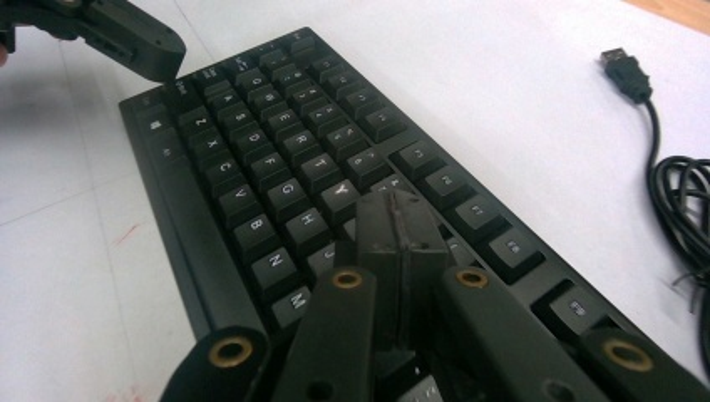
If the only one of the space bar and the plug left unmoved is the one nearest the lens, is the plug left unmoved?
No
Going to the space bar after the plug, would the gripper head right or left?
Left
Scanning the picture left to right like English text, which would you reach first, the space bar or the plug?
The space bar
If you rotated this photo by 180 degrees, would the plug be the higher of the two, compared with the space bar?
No
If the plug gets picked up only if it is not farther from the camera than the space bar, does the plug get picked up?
No
